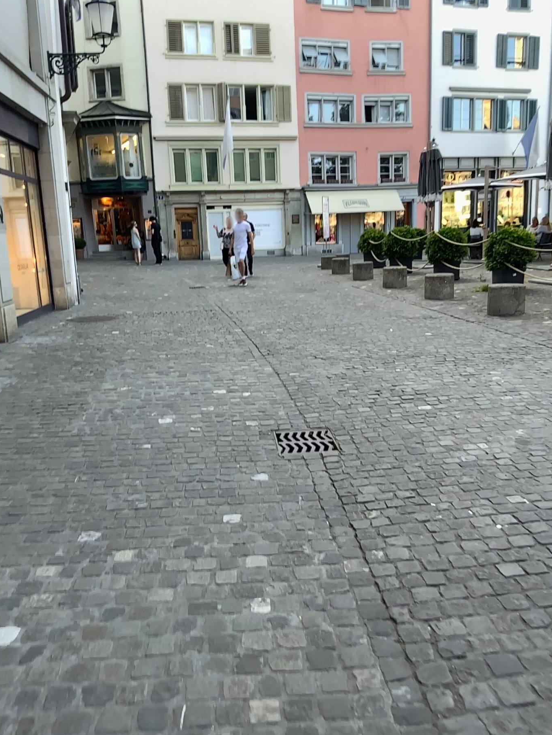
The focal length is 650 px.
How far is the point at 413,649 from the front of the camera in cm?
202

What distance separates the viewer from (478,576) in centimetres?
241

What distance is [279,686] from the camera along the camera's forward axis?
187 centimetres

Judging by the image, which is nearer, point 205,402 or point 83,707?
point 83,707

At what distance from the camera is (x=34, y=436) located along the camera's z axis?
4.26 meters

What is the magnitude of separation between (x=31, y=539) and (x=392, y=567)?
155cm

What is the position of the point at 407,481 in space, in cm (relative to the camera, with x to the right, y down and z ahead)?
(68, 59, 336)

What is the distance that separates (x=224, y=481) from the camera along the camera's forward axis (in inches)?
136

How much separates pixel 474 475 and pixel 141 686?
210 cm

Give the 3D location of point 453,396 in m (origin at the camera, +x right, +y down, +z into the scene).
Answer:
(1.33, 0.22, 4.85)

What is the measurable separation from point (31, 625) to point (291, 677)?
3.04 ft

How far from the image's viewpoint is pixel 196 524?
9.69 ft

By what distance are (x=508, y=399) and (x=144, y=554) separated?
307cm

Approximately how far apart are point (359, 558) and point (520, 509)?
86 cm

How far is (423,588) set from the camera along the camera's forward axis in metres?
2.36

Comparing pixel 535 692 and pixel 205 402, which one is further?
pixel 205 402

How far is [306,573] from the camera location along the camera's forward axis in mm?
2502

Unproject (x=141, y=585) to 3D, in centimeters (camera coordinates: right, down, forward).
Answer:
(-50, 82, 244)

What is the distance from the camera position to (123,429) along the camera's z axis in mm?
4368

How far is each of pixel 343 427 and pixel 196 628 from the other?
2315mm
